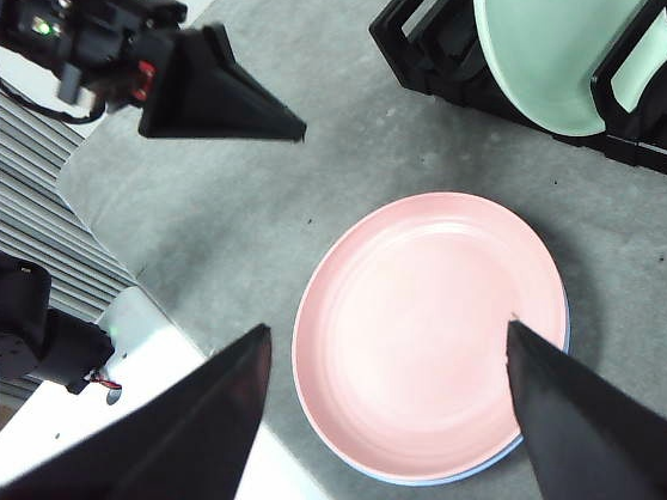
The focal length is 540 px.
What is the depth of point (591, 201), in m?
0.396
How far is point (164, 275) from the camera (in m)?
0.568
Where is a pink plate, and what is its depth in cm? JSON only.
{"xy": [409, 303], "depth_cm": 41.1}
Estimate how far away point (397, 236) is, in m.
0.434
